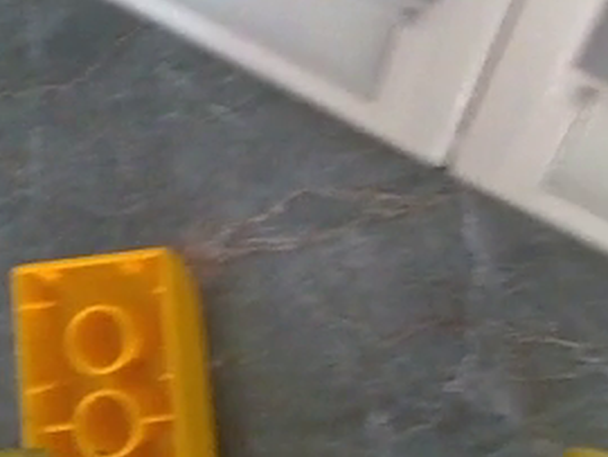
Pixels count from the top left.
1. Let me know the depth of the spot at pixel x=82, y=156.
approximately 7.7 inches
2. The spot at pixel x=528, y=296: more than 5 inches from the lens or not? (Y/N)
Y
3. For my depth test, please say which of the spot at pixel x=262, y=363 and the spot at pixel x=392, y=133 is the farther object.
the spot at pixel x=262, y=363
4. How far from the camera would you say the spot at pixel x=404, y=248 is?
approximately 7.2 inches
5. Judging from the image, how far is the spot at pixel x=185, y=140 from the spot at pixel x=262, y=363?
approximately 2.0 inches
6. Is the spot at pixel x=91, y=32 more than 6 inches from where the picture was taken? (Y/N)
Y
7. How far is the spot at pixel x=392, y=133 to the spot at pixel x=91, y=32?
approximately 3.3 inches
